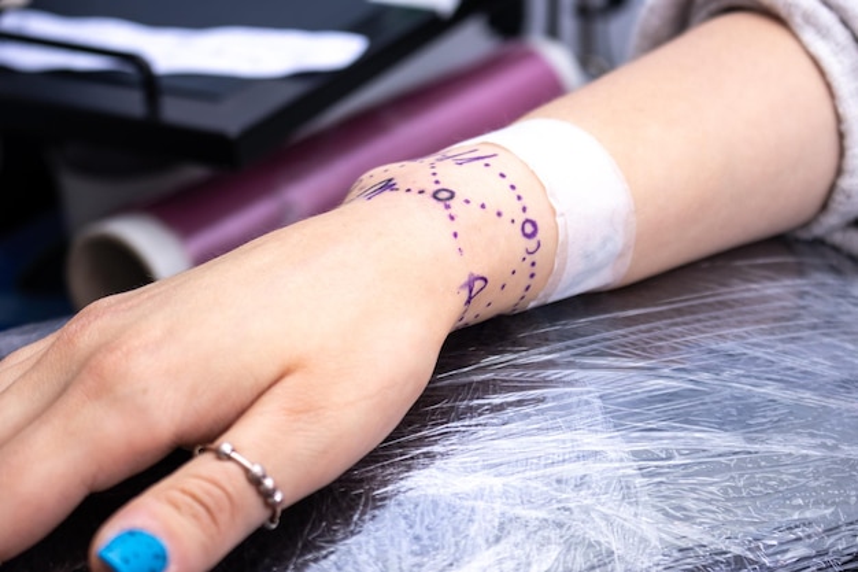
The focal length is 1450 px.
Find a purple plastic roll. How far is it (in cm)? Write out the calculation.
Position in the image: (315, 172)
Opposite edges: (69, 279), (570, 56)
Size in the image = sqrt((570 - 69)^2 + (279 - 56)^2) = 548 px
Physical size: about 24.8 cm
Distance from the camera = focal length * physical size / size in the image = 1450 * 24.8 / 548 = 65.6 cm
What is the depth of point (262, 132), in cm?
55.2
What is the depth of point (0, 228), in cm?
82.0
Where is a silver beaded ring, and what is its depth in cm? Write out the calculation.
Position in the image: (252, 478)
Opposite edges: (217, 445), (281, 510)
Size in the image = sqrt((281 - 217)^2 + (510 - 445)^2) = 91 px
Physical size: about 2.0 cm
Distance from the camera = focal length * physical size / size in the image = 1450 * 2.0 / 91 = 31.9 cm
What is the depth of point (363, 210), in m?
0.368
